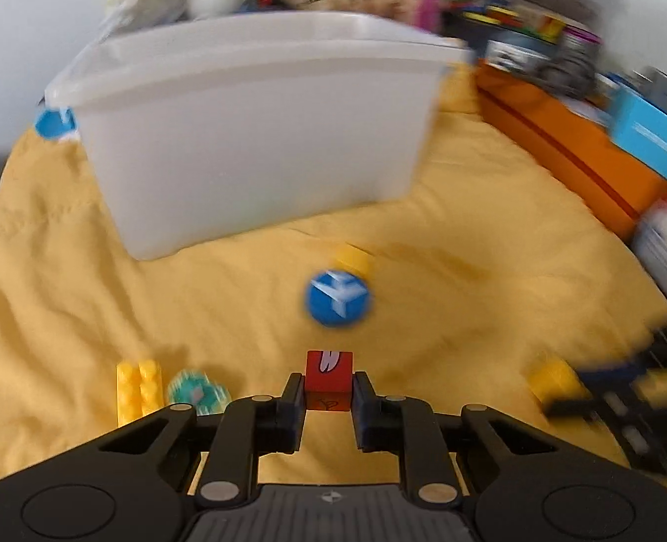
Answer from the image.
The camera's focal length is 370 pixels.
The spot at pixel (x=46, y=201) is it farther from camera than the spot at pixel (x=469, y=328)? Yes.
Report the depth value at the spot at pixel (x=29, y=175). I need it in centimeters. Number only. 26.6
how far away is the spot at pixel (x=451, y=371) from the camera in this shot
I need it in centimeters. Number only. 19.2
